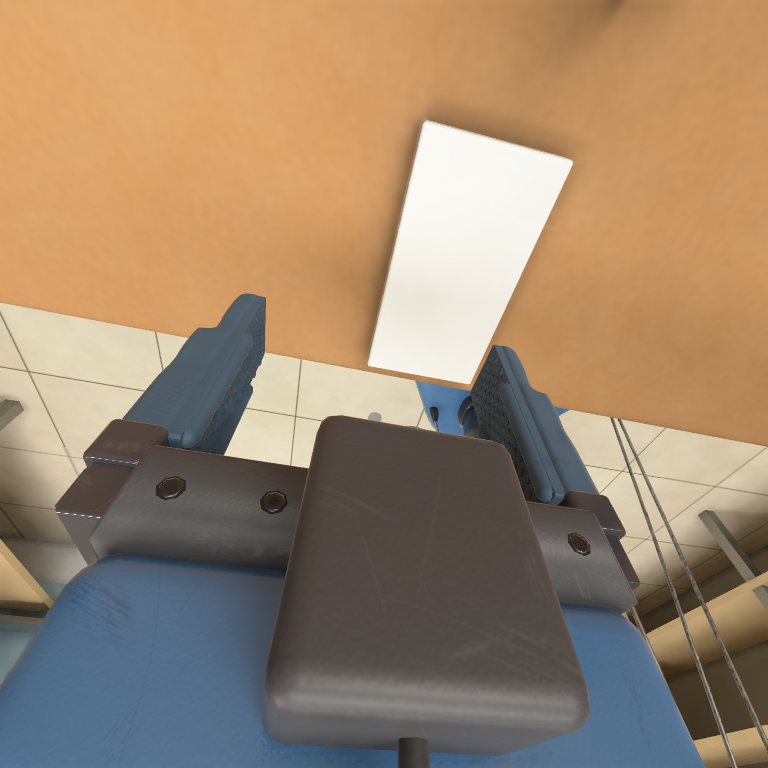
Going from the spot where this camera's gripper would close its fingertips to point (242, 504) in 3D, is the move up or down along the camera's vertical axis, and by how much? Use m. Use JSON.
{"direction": "down", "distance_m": 0.037}

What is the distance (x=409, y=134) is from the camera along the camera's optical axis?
19.1 cm

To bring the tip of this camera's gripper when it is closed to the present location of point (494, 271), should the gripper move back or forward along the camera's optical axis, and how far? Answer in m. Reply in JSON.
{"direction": "forward", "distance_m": 0.063}

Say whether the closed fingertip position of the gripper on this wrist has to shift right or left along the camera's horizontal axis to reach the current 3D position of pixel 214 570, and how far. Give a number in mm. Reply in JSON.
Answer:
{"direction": "left", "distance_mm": 23}

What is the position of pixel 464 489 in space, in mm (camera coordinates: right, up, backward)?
(11, -15, -50)

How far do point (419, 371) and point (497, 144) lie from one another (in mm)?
144

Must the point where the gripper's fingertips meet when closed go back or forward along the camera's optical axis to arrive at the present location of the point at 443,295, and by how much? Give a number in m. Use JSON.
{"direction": "forward", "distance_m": 0.074}

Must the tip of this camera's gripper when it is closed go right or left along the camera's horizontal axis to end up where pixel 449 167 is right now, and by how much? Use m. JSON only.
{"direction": "right", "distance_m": 0.037}

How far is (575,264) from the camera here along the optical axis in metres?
0.233

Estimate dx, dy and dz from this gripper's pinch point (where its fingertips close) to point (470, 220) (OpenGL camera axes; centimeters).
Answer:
(5.1, 7.6, -4.5)

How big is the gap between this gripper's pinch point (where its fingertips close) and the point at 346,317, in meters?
0.109

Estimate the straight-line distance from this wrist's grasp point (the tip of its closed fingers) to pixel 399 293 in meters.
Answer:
0.085

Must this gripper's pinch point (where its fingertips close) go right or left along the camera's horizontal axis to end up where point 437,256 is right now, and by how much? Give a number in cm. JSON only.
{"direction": "right", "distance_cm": 3.5}

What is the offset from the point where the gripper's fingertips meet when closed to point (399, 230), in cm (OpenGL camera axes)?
(1.2, 7.2, -5.0)

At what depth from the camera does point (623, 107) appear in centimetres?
18.3

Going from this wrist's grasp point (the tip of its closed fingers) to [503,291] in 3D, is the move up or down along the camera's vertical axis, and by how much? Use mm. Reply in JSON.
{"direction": "up", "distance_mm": 43}

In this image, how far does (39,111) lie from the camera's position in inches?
7.38

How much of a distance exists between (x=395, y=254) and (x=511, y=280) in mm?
73

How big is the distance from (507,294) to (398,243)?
0.250 feet

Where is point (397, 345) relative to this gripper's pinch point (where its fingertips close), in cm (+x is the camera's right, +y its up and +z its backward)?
(1.2, 1.2, -9.7)
